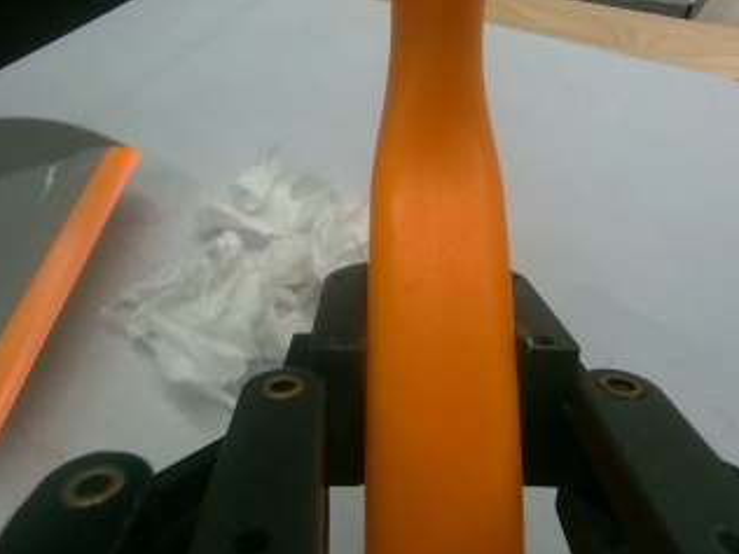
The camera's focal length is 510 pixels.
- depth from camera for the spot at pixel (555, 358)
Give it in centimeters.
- 7.6 centimeters.
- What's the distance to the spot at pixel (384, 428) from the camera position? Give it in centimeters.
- 7.3 centimeters.
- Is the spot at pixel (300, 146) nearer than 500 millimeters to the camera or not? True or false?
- True.
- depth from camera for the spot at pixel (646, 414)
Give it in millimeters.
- 65 millimeters.
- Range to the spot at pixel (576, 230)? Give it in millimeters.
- 248 millimeters.
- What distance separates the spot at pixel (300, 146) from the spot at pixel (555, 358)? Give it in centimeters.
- 27.6 centimeters.
